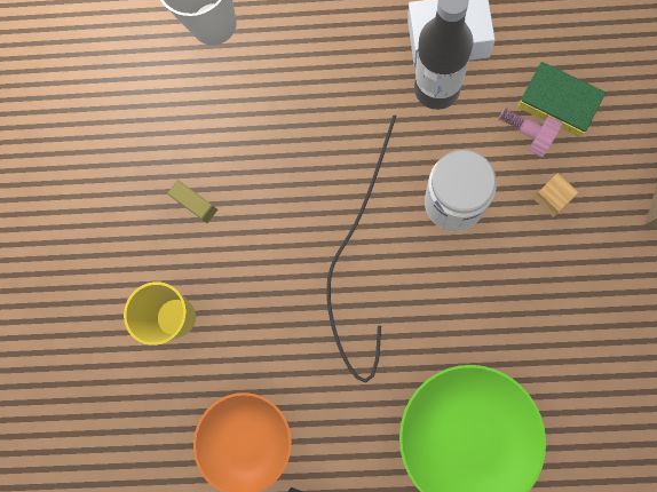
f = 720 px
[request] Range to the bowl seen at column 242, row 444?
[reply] 85.9 centimetres.
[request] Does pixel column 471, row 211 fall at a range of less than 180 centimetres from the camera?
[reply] Yep.
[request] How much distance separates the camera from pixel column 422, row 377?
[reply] 85.7 centimetres.
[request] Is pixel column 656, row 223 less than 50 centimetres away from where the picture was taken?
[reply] Nope.
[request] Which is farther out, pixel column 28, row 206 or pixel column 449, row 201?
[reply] Pixel column 28, row 206.
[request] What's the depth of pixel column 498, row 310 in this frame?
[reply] 86.2 centimetres.
